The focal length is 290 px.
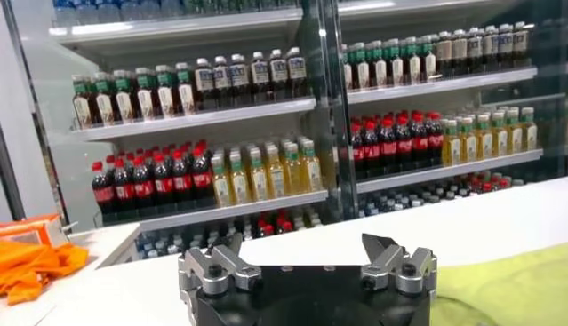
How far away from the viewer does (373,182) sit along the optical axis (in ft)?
3.806

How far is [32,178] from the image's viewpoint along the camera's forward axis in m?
1.541

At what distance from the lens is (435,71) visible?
4.002 ft

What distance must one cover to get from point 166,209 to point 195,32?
666 millimetres

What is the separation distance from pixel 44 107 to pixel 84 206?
0.377 metres

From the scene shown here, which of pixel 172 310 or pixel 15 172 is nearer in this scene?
pixel 172 310

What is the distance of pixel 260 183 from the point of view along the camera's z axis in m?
1.126

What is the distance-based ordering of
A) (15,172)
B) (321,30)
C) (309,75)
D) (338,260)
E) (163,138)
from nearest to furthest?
(338,260)
(321,30)
(309,75)
(163,138)
(15,172)

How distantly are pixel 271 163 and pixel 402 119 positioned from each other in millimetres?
568

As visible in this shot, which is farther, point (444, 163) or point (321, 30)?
point (444, 163)

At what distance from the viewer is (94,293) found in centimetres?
48.4

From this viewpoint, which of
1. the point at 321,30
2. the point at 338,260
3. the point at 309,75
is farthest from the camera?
the point at 309,75

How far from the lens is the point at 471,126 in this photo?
1234 millimetres

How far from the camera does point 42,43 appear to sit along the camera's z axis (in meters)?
0.993

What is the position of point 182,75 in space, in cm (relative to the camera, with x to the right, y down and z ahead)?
(-36.6, -31.7, 106.2)

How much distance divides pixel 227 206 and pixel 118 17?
2.553 feet

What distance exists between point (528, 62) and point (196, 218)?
5.040 ft

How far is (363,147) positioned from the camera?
117.6cm

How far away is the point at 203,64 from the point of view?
1.072 meters

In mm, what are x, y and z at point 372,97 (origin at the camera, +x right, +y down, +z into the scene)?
(347, -258, 1156)

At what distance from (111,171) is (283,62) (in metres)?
0.751

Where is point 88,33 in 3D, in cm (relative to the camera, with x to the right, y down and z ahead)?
(-67.9, -45.0, 101.7)
